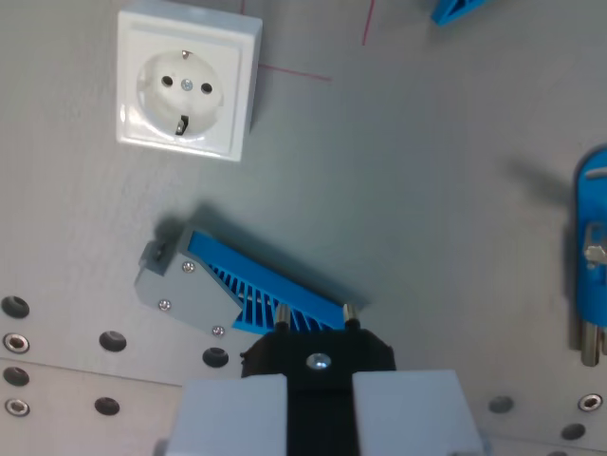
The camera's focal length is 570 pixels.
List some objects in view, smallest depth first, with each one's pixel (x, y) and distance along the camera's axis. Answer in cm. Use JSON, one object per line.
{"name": "white power socket", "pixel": [187, 75], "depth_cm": 27.6}
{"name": "blue gray plastic bracket", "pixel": [205, 283], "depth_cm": 32.7}
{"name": "blue plastic part", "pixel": [260, 290], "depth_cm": 34.2}

